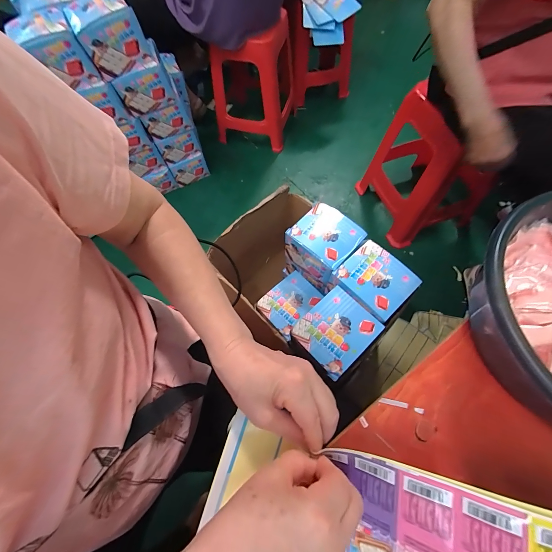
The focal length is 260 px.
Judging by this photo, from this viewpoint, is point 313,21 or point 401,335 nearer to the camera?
point 401,335

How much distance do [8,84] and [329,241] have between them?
610mm

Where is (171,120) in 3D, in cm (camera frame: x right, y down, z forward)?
(-41.1, -61.0, 103.5)

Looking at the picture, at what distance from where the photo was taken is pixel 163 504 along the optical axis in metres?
0.401

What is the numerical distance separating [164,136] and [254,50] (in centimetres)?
49.2

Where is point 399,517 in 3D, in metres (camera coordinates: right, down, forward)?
(0.102, 0.200, 0.219)

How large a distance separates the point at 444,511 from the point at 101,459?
29.0 centimetres

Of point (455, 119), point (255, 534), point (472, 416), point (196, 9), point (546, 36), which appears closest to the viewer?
point (255, 534)

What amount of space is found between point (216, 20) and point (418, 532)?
5.072ft

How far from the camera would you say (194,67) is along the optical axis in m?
1.607

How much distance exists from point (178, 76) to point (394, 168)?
3.383 feet

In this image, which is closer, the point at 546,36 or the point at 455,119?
the point at 546,36

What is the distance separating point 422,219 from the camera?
3.361 feet

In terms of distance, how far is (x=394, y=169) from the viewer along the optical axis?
1280mm

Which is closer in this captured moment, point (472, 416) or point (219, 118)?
point (472, 416)

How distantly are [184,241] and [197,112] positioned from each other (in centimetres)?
140.8

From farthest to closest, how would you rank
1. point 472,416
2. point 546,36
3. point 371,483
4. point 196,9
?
point 196,9, point 546,36, point 472,416, point 371,483

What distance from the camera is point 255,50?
1.040m

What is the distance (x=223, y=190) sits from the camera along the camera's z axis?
1.325 meters

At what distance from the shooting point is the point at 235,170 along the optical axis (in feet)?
4.488

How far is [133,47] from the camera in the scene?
803mm

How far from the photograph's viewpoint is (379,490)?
230mm

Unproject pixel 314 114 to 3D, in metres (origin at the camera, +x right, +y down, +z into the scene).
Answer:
(0.226, -0.951, 1.557)
